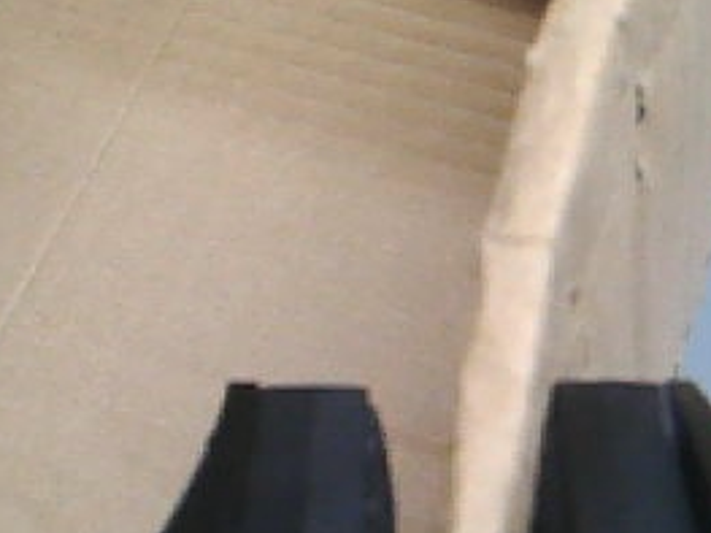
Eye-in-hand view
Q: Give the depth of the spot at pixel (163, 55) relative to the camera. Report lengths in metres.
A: 0.350 m, roughly.
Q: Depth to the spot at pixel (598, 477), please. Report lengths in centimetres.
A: That's 9.9 cm.
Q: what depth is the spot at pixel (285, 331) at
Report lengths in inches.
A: 12.0 in, roughly.
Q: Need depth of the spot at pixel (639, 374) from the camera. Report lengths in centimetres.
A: Estimated at 16.4 cm.
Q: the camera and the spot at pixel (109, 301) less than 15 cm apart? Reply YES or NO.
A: NO
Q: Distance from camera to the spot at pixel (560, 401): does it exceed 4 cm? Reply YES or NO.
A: YES
